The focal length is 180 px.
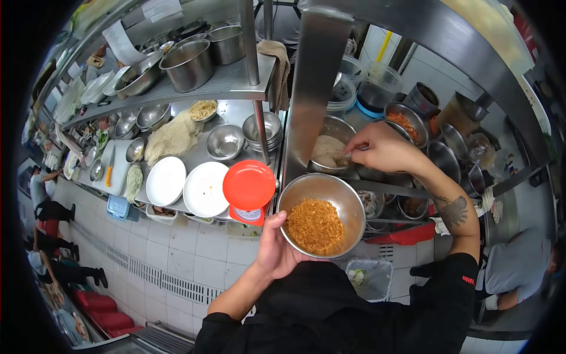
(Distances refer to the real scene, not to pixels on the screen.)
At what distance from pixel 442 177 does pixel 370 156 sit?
134 mm

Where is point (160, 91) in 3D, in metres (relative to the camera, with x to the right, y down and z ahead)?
(-0.403, -0.266, 0.373)

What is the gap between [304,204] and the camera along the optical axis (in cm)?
34.6

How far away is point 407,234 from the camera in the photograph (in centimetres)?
100.0

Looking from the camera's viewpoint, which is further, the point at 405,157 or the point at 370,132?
the point at 370,132

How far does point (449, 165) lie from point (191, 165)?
98.6cm

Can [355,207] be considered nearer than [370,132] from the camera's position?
No

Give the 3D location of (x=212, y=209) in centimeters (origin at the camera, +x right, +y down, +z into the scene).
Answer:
(-32.6, 10.7, 64.1)

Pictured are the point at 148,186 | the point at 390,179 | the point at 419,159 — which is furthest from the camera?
the point at 148,186

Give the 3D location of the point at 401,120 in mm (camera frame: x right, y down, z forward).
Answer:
(308, -181, 456)

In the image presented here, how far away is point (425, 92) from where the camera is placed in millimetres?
436

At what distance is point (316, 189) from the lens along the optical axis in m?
0.349

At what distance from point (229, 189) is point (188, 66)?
14.67 inches

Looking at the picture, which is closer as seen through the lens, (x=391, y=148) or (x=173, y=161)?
(x=391, y=148)

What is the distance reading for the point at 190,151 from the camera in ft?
2.517

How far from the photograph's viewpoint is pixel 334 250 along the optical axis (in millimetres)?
317

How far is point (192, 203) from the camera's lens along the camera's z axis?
24.65 inches

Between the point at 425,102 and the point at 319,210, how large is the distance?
456mm

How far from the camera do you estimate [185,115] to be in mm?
725

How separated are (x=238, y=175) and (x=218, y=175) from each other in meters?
0.224

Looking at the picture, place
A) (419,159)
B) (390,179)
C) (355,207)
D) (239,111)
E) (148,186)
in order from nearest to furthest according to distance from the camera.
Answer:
(419,159) → (355,207) → (390,179) → (148,186) → (239,111)

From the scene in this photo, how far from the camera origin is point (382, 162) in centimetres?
24.8

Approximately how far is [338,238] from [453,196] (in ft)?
0.746
